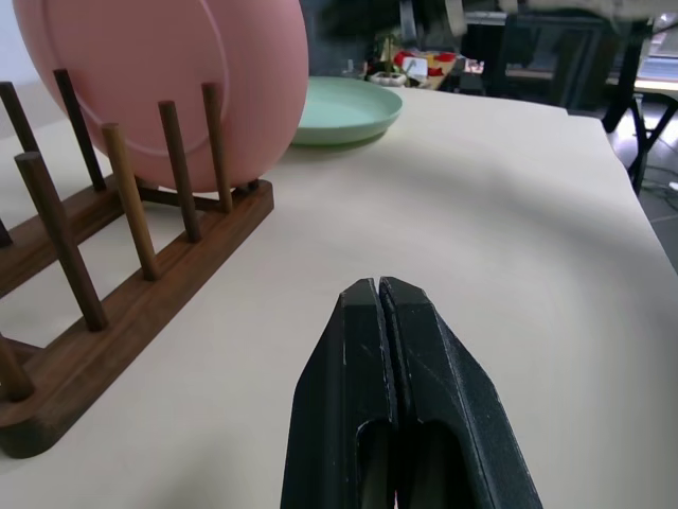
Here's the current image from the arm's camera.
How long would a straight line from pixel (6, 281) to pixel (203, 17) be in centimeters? 17.5 centimetres
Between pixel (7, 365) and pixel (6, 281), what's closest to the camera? Pixel (7, 365)
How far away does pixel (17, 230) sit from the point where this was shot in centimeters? 24.4 centimetres
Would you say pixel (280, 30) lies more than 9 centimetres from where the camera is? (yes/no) Yes
